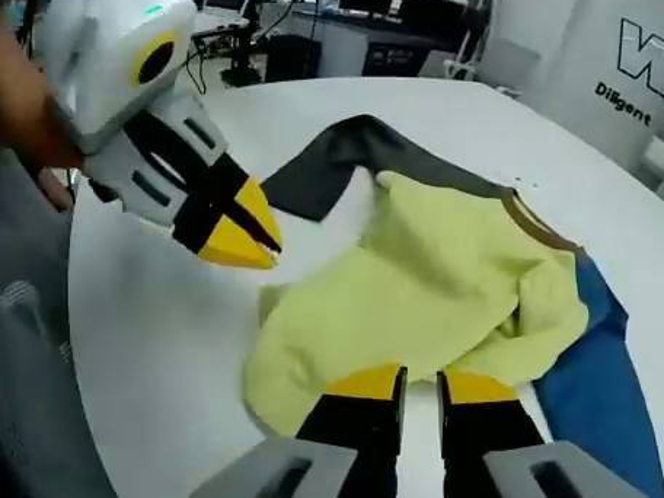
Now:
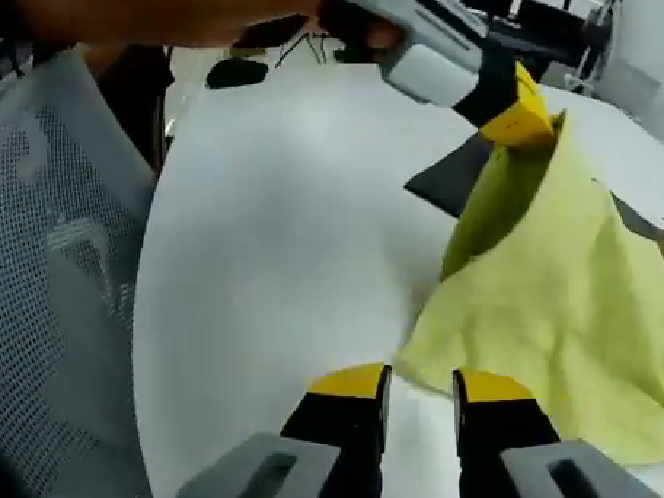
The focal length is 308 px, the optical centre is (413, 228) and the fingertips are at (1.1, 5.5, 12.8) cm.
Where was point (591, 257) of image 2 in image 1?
[430, 226]
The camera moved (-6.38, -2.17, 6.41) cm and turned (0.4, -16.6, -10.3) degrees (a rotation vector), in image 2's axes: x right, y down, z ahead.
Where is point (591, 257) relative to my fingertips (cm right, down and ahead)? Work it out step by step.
In image 1: (430, 226)
Lens distortion: too large to triangulate
Depth ~ 21.9 cm
Right of the camera ~ 14.4 cm
Down from the camera ~ 2.3 cm
Offset = (right, down, depth) - fingertips = (14.4, 2.3, 21.9) - (1.1, 5.5, 12.8) = (13.3, -3.2, 9.1) cm
Would closing now pinch that exact spot? no
